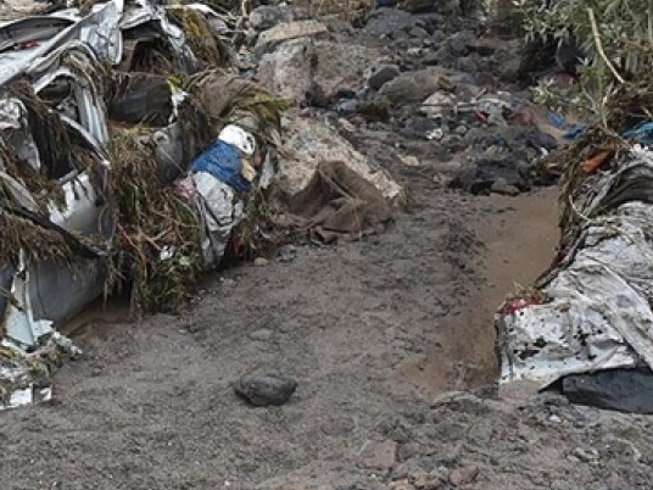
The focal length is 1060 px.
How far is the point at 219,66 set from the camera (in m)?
8.39

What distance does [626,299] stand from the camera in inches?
209

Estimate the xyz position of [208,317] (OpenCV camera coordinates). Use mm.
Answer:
(-728, 448, 6521)

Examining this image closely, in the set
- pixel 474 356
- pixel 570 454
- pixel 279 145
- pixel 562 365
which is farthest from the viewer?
pixel 279 145

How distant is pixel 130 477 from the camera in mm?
4425

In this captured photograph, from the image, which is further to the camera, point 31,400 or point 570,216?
point 570,216

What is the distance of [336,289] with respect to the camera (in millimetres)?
6877

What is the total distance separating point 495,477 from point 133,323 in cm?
303

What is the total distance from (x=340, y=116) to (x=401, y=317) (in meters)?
4.79

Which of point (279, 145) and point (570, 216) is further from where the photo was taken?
point (279, 145)

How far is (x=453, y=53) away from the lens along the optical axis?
572 inches

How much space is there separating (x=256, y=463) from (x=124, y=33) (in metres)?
4.03

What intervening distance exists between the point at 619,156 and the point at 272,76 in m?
5.57

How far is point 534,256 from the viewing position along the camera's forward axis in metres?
7.77

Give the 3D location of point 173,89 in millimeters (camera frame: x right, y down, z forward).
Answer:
(-1085, -1106, 7420)

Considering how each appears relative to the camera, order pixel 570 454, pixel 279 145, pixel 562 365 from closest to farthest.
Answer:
pixel 570 454 < pixel 562 365 < pixel 279 145

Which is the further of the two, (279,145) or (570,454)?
(279,145)

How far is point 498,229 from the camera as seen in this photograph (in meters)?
8.27

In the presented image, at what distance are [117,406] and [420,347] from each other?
6.06ft

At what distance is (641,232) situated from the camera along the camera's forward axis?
5.78 m

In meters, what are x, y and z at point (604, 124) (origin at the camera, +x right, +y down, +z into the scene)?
(1.66, -0.73, 6.68)

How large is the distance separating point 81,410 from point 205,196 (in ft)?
7.64

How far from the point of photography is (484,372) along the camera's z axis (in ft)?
19.4
